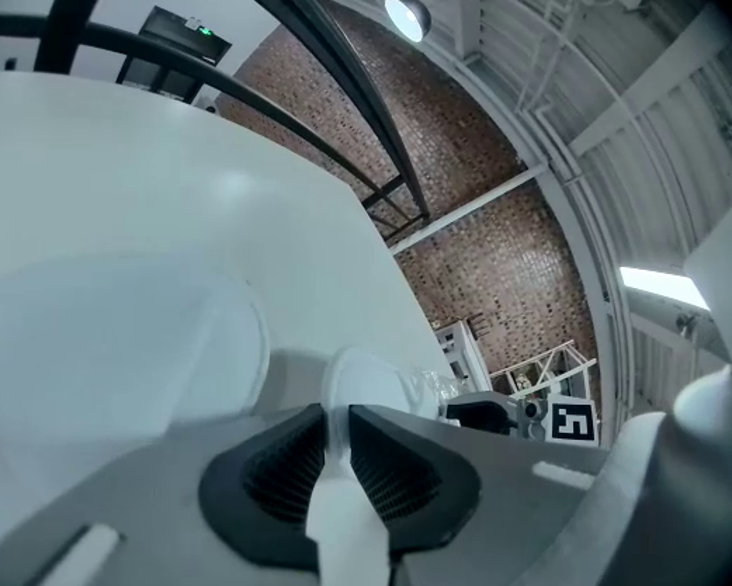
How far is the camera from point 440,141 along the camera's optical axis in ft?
8.374

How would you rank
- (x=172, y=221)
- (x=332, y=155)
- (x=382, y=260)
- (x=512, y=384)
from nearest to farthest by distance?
1. (x=172, y=221)
2. (x=382, y=260)
3. (x=332, y=155)
4. (x=512, y=384)

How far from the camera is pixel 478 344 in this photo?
278.3 centimetres

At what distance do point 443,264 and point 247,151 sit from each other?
9.493 ft

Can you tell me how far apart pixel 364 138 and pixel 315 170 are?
3294 mm

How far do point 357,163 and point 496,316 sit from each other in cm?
296.1

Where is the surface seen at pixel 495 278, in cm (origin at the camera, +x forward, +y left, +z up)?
(261.2, -170.0, 19.3)

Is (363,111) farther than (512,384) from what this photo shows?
No

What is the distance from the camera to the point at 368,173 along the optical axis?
2948mm

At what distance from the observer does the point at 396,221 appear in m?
2.936

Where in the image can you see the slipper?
[349, 503]

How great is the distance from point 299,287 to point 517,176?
3212 millimetres

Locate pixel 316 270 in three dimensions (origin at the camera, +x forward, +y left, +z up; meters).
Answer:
(0.228, 0.054, 0.025)

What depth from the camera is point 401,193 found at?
285.3cm

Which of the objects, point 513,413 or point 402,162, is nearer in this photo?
point 513,413

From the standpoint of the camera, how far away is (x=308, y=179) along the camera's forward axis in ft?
1.022

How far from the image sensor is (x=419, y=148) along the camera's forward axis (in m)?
2.662

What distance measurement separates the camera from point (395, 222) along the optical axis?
2.951 m
